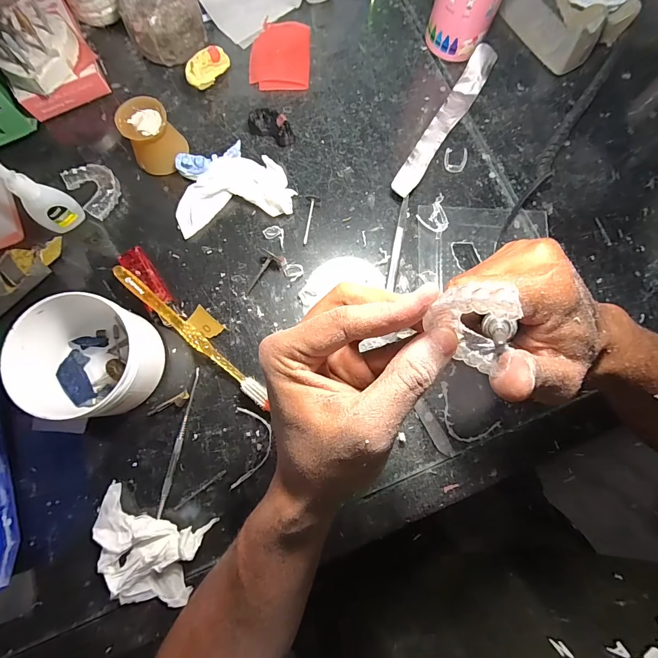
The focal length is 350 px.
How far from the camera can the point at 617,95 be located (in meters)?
0.385

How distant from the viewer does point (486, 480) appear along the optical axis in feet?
0.987

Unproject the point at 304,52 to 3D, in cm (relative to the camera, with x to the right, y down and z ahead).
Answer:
(-2.6, -29.7, 37.9)

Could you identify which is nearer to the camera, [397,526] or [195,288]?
[397,526]

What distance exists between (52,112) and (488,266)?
439 millimetres

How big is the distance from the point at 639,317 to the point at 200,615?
433mm

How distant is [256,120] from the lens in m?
0.350

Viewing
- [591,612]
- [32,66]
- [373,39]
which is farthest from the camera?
[373,39]

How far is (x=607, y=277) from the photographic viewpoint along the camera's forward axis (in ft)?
1.120

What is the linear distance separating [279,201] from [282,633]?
1.095 ft

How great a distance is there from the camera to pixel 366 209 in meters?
0.351

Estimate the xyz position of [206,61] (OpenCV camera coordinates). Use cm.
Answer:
(-12.4, -27.1, 35.7)

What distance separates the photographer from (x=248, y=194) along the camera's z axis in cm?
34.1

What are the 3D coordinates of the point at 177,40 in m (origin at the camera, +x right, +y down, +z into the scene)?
(-0.152, -0.289, 0.354)

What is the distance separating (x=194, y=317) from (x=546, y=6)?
0.514 m

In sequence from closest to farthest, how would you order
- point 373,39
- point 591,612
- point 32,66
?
point 591,612
point 32,66
point 373,39

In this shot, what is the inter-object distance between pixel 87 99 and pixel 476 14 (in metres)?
0.395

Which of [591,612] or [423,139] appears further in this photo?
[423,139]

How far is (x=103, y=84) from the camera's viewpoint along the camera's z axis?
35.7cm

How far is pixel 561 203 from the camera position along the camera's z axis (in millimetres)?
357

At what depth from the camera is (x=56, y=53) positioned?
31.8 centimetres

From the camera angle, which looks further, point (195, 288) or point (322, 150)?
point (322, 150)

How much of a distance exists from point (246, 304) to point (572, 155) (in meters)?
0.370
